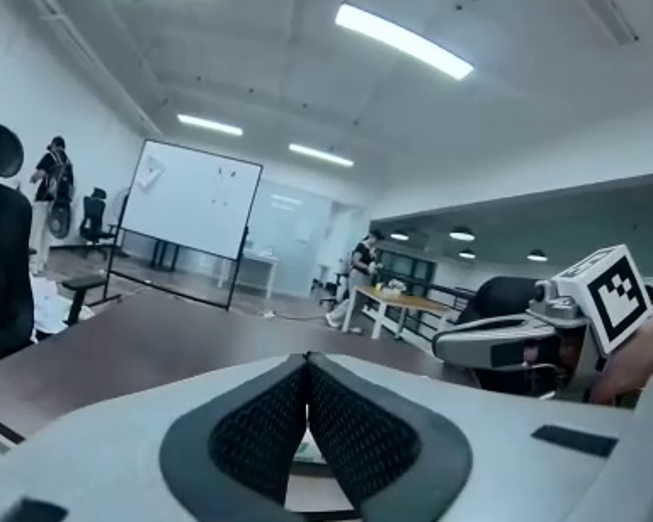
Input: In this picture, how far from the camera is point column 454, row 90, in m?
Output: 2.96
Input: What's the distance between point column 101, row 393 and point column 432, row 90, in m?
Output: 4.28
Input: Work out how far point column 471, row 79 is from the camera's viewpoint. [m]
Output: 2.61
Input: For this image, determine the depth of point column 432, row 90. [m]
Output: 3.10
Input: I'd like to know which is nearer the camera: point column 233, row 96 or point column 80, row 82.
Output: point column 80, row 82
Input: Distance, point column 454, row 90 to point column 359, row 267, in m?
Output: 2.82
